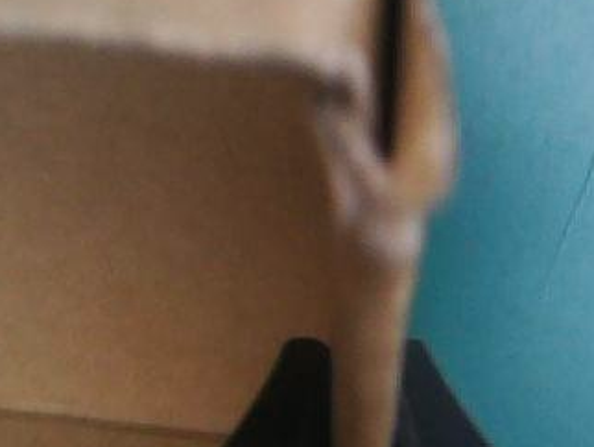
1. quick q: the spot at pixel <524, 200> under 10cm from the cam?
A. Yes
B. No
B. No
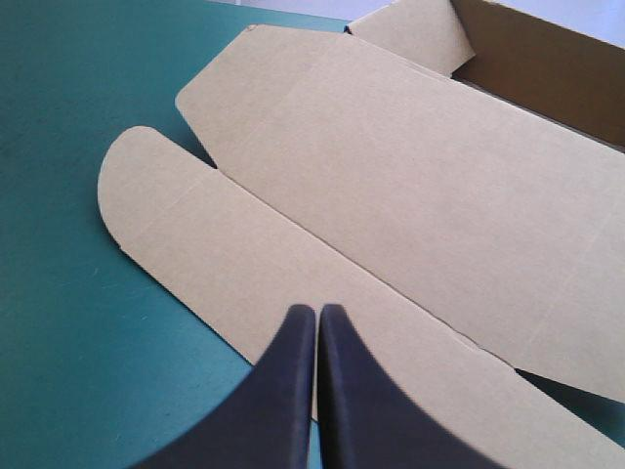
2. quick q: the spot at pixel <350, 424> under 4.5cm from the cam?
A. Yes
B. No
B. No
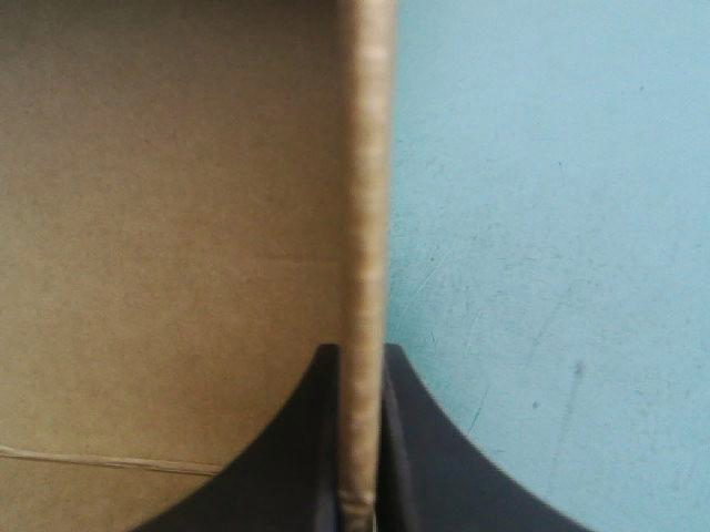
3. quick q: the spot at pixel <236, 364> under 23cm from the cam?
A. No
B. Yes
B. Yes
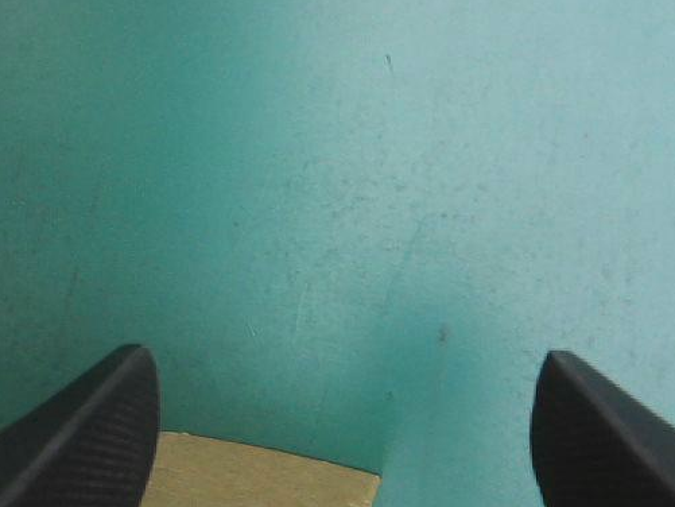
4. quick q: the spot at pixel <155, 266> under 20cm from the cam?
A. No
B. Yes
A. No
